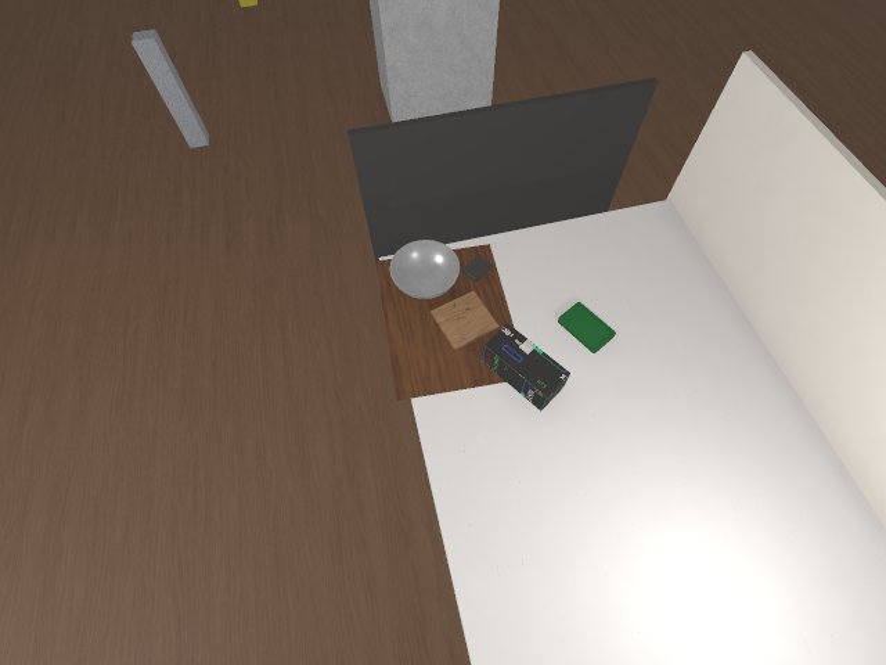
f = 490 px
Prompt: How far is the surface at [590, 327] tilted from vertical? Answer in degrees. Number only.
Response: 89

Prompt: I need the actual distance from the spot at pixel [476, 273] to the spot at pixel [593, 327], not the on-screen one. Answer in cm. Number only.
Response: 31.7

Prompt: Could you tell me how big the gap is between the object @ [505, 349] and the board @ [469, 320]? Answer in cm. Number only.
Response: 3.3

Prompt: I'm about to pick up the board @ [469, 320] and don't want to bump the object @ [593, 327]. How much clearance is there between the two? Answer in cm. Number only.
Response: 14.5

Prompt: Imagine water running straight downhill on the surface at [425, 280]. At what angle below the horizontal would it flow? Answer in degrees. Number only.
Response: 0

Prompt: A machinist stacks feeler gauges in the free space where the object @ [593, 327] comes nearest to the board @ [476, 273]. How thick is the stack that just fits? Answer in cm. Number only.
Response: 22.1

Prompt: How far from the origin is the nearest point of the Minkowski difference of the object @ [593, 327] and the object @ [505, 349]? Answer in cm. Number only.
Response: 11.9

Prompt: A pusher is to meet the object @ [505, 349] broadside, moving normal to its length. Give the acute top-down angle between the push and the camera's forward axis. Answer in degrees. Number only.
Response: 45

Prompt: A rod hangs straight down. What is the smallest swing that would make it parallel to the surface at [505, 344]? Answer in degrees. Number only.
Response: 90

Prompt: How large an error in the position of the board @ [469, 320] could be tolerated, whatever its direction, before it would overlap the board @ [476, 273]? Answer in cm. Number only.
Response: 3.3

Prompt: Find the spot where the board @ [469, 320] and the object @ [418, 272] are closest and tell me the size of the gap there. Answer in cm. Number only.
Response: 2.5

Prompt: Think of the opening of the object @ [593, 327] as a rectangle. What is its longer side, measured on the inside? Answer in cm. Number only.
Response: 11.4

